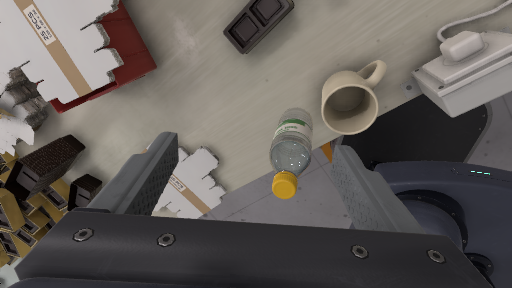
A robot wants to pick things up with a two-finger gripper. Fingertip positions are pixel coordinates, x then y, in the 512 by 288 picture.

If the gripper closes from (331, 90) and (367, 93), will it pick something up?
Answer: No

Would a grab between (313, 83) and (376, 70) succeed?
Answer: No

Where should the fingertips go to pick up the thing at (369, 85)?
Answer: [[320, 91], [380, 98]]

